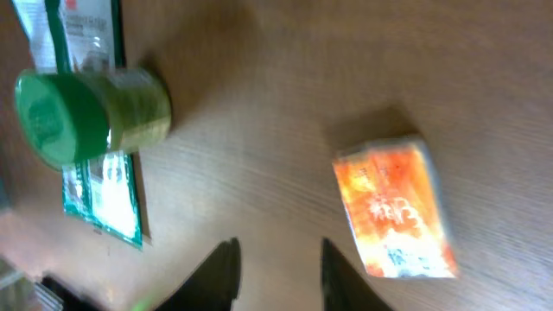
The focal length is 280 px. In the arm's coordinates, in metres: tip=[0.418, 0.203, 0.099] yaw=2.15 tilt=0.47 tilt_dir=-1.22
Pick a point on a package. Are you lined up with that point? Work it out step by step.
Package: pixel (384, 172)
Going straight down, the gripper lands at: (335, 176)
Gap right in the picture ≈ 0.026 m
Gap up in the picture ≈ 0.008 m
Picture right, in the arm's axes = (cos(yaw), sin(yaw)) = (cos(2.15), sin(2.15)) = (-0.547, 0.837)
Picture up, in the arm's axes = (-sin(yaw), cos(yaw)) = (-0.837, -0.547)
Move = gap right · picture right + gap up · picture up = 0.026 · (-0.547, 0.837) + 0.008 · (-0.837, -0.547) = (-0.021, 0.017) m
New position = tip + move = (0.418, 0.203) + (-0.021, 0.017) = (0.397, 0.220) m
Distance to move = √((-0.021)² + 0.017²) = 0.027 m
Lined up (within 0.02 m)? 0.027 ≥ 0.02, so no
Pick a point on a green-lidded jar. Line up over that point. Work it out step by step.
Green-lidded jar: pixel (92, 113)
Going straight down, the gripper lands at: (335, 176)
Gap right in the picture ≈ -0.149 m
Gap up in the picture ≈ 0.031 m
Picture right, in the arm's axes = (cos(yaw), sin(yaw)) = (cos(2.15), sin(2.15)) = (-0.547, 0.837)
Picture up, in the arm's axes = (-sin(yaw), cos(yaw)) = (-0.837, -0.547)
Move = gap right · picture right + gap up · picture up = -0.149 · (-0.547, 0.837) + 0.031 · (-0.837, -0.547) = (0.056, -0.142) m
New position = tip + move = (0.418, 0.203) + (0.056, -0.142) = (0.474, 0.061) m
Distance to move = √(0.056² + (-0.142)²) = 0.153 m
Lined up before moving (within 0.02 m)? 0.153 ≥ 0.02, so no
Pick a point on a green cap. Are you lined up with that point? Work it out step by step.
Green cap: pixel (58, 106)
Going straight down, the gripper lands at: (335, 176)
Gap right in the picture ≈ -0.156 m
Gap up in the picture ≈ 0.037 m
Picture right, in the arm's axes = (cos(yaw), sin(yaw)) = (cos(2.15), sin(2.15)) = (-0.547, 0.837)
Picture up, in the arm's axes = (-sin(yaw), cos(yaw)) = (-0.837, -0.547)
Move = gap right · picture right + gap up · picture up = -0.156 · (-0.547, 0.837) + 0.037 · (-0.837, -0.547) = (0.054, -0.151) m
New position = tip + move = (0.418, 0.203) + (0.054, -0.151) = (0.472, 0.052) m
Distance to move = √(0.054² + (-0.151)²) = 0.160 m
Lined up (within 0.02 m)? 0.160 ≥ 0.02, so no
